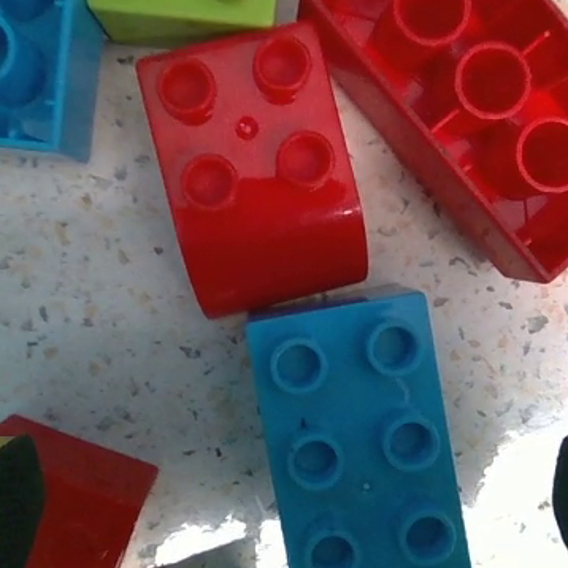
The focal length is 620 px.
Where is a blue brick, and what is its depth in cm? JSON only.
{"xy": [348, 387], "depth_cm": 10.4}
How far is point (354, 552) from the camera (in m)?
0.10
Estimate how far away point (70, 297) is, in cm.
12.2
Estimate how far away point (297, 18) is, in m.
0.11
